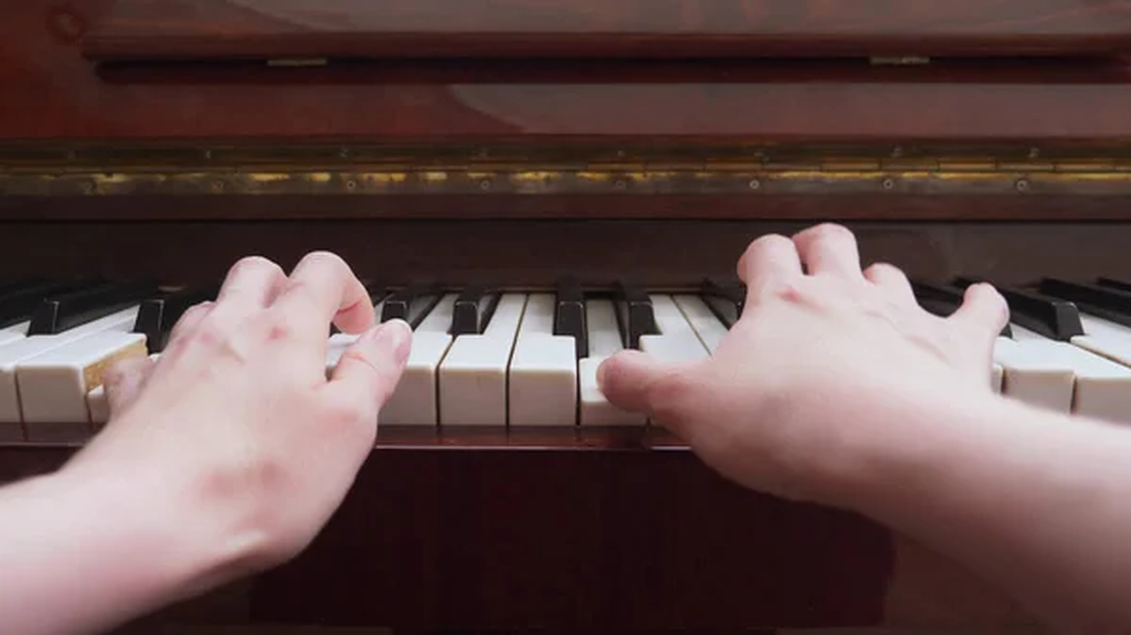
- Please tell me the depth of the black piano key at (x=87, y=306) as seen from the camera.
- 44.4 cm
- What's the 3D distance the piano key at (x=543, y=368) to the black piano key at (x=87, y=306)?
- 21.8 cm
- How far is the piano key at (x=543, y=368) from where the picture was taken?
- 34.3 cm
